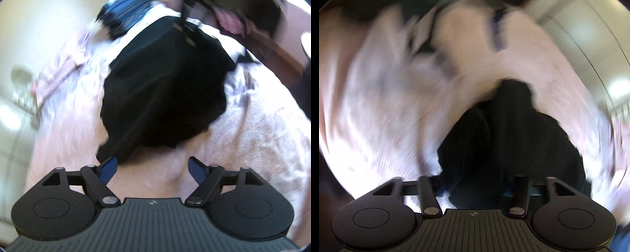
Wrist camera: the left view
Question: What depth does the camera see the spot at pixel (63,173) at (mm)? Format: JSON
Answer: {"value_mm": 79}

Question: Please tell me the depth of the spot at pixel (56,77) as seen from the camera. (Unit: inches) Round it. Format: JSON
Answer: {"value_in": 37}

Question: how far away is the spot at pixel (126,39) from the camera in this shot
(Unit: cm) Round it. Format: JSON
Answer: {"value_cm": 64}

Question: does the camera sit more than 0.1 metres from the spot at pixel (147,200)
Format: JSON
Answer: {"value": false}

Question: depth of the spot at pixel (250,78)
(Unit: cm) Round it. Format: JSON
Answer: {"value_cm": 20}

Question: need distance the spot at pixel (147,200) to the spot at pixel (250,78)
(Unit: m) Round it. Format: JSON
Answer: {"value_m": 0.25}

